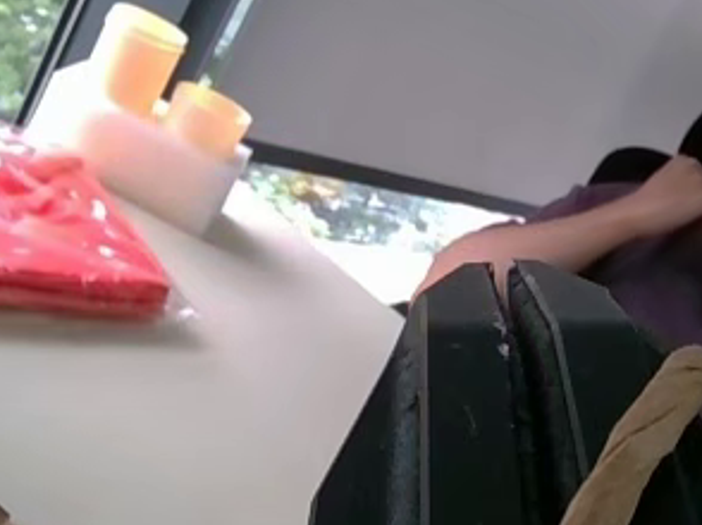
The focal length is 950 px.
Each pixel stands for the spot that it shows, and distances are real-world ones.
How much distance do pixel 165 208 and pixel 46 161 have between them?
0.330 ft

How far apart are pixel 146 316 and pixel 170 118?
8.18 inches

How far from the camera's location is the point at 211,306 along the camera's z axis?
60.8 cm

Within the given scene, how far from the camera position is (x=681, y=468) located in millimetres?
64

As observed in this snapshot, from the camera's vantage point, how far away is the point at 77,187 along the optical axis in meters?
0.616

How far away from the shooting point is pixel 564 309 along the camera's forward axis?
76mm

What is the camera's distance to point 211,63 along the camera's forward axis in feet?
3.515

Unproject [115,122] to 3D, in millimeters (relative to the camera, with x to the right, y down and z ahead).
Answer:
(-166, -99, 672)

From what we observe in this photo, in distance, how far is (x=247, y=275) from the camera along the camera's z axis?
0.690 m

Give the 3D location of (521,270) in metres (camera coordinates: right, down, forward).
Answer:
(0.015, 0.001, 0.084)

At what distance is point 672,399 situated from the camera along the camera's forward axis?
64mm

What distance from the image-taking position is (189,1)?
1066 millimetres

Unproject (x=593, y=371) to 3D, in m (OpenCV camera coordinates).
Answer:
(0.018, 0.008, 0.068)

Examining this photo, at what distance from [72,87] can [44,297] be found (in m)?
0.237

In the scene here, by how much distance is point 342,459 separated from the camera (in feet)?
0.242
